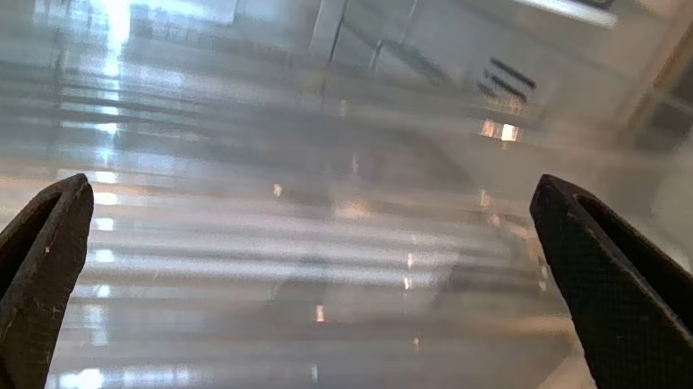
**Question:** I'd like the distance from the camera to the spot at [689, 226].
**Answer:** 35.3 cm

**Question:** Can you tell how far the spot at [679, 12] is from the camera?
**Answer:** 39.7 cm

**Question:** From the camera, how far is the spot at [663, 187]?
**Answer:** 36.7 cm

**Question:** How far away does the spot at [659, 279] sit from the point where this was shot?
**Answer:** 10.0 cm

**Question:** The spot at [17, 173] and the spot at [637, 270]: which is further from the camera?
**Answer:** The spot at [17, 173]

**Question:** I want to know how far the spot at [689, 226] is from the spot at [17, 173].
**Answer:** 37.9 cm

